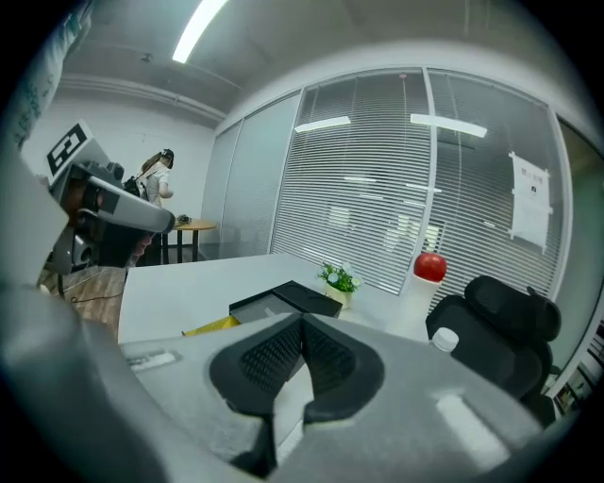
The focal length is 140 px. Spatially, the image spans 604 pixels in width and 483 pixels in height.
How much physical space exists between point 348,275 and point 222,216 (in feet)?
6.90

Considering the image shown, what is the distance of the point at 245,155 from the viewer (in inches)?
63.30

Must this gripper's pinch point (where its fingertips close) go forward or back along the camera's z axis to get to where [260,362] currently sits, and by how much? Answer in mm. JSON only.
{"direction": "back", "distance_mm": 50}

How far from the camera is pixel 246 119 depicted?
1.64 m

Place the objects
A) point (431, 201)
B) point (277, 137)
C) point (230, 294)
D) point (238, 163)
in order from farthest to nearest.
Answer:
point (238, 163) → point (277, 137) → point (431, 201) → point (230, 294)

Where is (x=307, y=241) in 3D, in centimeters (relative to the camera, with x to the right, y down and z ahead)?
(2.5, -0.5, 110.3)

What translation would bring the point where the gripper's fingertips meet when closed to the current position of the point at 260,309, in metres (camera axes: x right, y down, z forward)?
(-0.108, 0.123, 0.238)

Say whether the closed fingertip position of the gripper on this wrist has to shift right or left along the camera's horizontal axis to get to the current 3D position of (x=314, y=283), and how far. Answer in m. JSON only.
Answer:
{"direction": "right", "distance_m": 0.062}

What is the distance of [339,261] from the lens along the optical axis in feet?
3.14

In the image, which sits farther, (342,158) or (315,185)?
(315,185)

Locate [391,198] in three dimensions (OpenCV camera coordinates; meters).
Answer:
(0.516, -0.261, 0.747)

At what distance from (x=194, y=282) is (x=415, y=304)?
72.4cm

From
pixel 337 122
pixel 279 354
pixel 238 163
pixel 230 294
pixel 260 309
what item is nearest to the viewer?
pixel 279 354

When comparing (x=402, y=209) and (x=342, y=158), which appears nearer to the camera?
(x=402, y=209)

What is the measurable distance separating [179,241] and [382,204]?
8.563 ft

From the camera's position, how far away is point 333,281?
49.3cm

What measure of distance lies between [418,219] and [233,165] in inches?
87.67

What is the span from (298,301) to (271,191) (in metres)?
1.18

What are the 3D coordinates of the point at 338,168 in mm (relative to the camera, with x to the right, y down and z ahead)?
(245, -529, 932)

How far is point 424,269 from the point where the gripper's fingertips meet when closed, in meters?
0.33

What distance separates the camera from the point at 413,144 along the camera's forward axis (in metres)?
0.63

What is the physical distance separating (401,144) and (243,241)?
1732mm

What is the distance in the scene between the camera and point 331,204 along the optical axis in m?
0.97

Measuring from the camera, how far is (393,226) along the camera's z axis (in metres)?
0.75

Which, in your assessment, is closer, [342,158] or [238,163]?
[342,158]

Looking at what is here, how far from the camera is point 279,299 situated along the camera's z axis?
40.9cm

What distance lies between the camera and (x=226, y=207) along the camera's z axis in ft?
6.21
